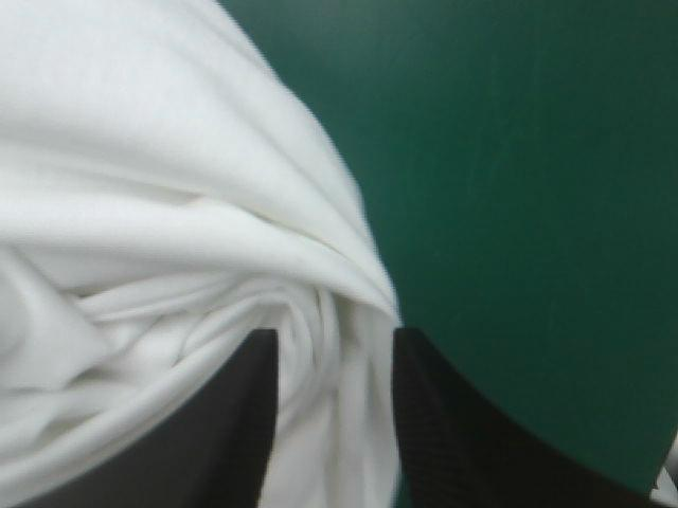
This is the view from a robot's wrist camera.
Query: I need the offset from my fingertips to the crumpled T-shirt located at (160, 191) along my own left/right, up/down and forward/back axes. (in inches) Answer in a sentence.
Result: In gripper coordinates, the offset from the fingertips to the crumpled T-shirt located at (160, 191) is 1.7 inches left, 1.4 inches up and 0.7 inches forward.
